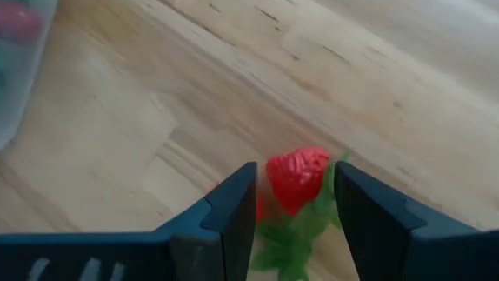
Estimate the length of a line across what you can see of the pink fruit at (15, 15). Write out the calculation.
Physical span: about 2.2 cm
Opposite edges: (12, 42), (17, 1)
Apparent span = sqrt((17 - 12)^2 + (42 - 1)^2) = 41 px
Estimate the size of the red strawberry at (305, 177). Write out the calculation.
Physical span: about 2.5 cm
Opposite edges: (273, 190), (325, 170)
Apparent span = sqrt((325 - 273)^2 + (190 - 170)^2) = 56 px
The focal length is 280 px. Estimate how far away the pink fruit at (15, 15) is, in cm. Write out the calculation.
Depth = focal length * physical span / apparent span = 280 * 2.2 / 41 = 15.0 cm
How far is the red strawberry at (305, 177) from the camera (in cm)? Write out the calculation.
Depth = focal length * physical span / apparent span = 280 * 2.5 / 56 = 12.5 cm
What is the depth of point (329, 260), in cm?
13.3
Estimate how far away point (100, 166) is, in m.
0.151
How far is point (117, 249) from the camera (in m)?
0.035
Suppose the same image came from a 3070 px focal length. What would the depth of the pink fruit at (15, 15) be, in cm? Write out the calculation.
Depth = focal length * physical span / apparent span = 3070 * 2.2 / 41 = 164.7 cm
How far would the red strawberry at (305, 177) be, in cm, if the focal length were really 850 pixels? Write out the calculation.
Depth = focal length * physical span / apparent span = 850 * 2.5 / 56 = 37.9 cm
